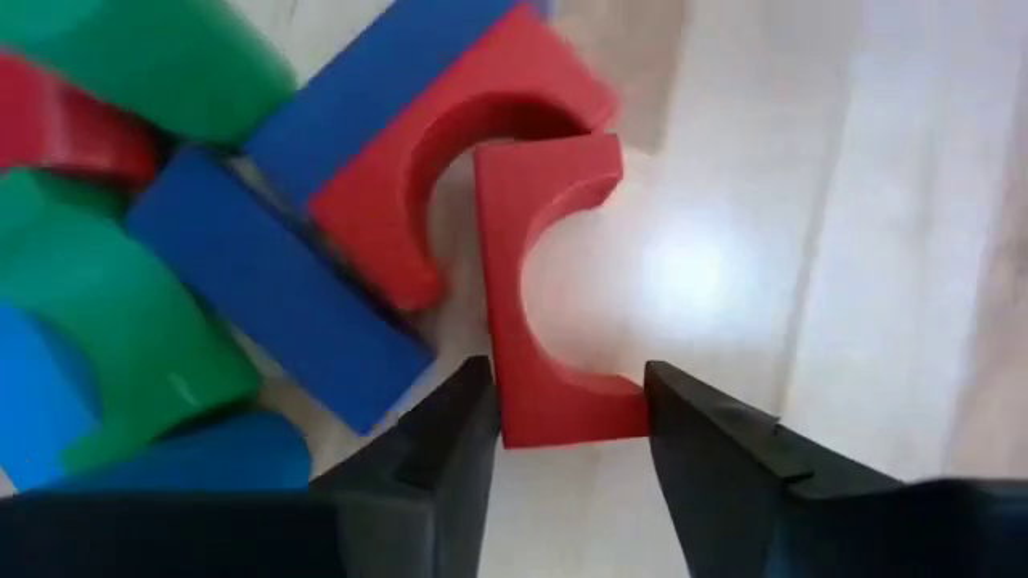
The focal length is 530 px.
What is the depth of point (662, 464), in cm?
9.1
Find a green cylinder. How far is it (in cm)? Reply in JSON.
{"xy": [172, 58], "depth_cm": 8.9}
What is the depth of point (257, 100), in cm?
11.6
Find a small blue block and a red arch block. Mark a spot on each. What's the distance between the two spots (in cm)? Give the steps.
Small blue block: pixel (219, 238), depth ≈ 11.8 cm
Red arch block: pixel (69, 135), depth ≈ 10.8 cm
Offset across the image ≈ 3.3 cm
Depth offset = 11.8 - 10.8 = 1.0 cm
Total distance = sqrt(offset across the image^2 + depth offset^2) = sqrt(3.3^2 + 1.0^2) = 3.4 cm
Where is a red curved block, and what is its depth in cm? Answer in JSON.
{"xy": [548, 179], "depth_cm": 10.2}
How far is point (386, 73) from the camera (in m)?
0.12
